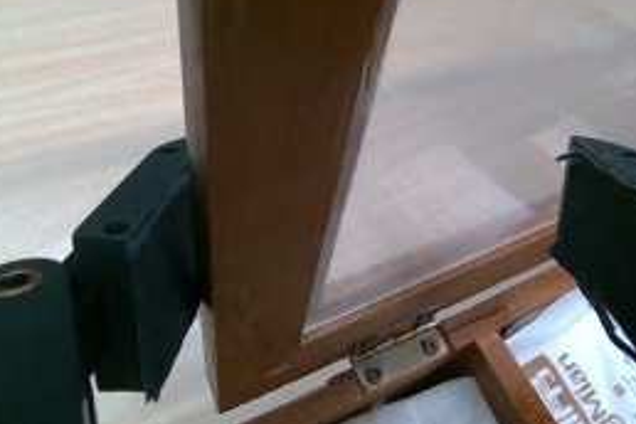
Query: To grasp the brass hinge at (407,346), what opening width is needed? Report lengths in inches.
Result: I'd estimate 0.4 inches.
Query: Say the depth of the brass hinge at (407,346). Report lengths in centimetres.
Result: Maybe 12.8 centimetres.
